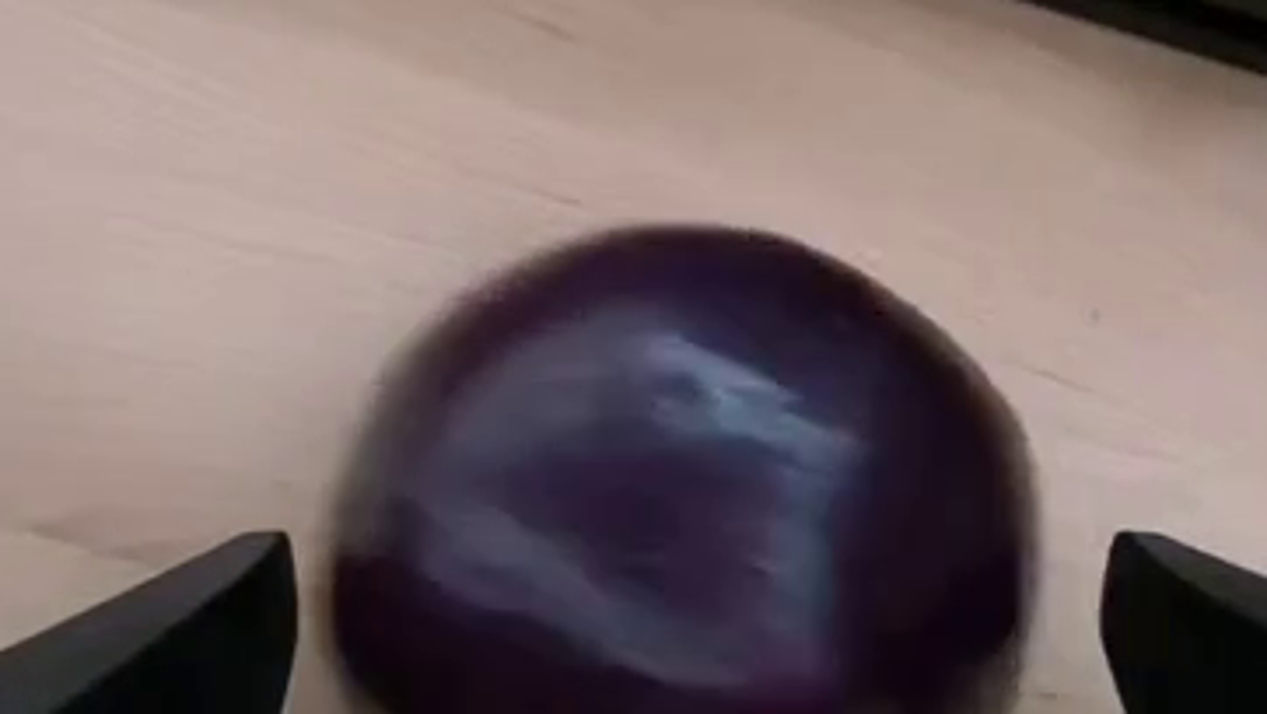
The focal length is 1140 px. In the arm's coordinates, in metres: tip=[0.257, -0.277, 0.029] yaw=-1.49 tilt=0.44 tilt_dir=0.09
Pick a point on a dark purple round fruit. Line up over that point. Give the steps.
Dark purple round fruit: pixel (680, 558)
Spot straight below the gripper: (715, 592)
Gap right in the picture ≈ -0.005 m
Gap up in the picture ≈ 0.004 m
Picture right, in the arm's axes = (cos(yaw), sin(yaw)) = (cos(-1.49), sin(-1.49)) = (0.081, -0.997)
Picture up, in the arm's axes = (-sin(yaw), cos(yaw)) = (0.997, 0.081)
Move = gap right × picture right + gap up × picture up = -0.005 × (0.081, -0.997) + 0.004 × (0.997, 0.081) = (0.004, 0.005) m
New position = tip + move = (0.257, -0.277) + (0.004, 0.005) = (0.261, -0.272) m
Length of the move = √(0.004² + 0.005²) = 0.006 m
Lined up before moving (within 0.02 m)? 0.006 < 0.02, so yes
